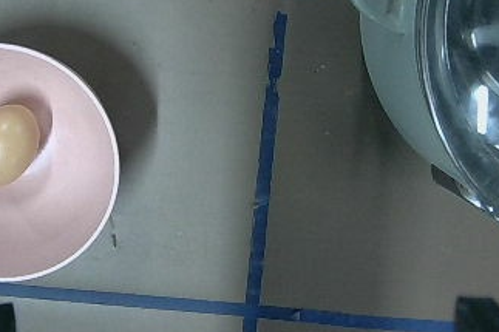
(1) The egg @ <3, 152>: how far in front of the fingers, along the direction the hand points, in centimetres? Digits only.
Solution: 30.9
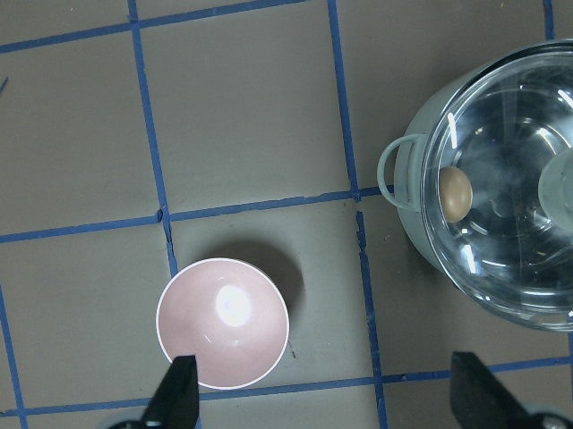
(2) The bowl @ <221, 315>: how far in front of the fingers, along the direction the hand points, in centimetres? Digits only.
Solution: 35.2
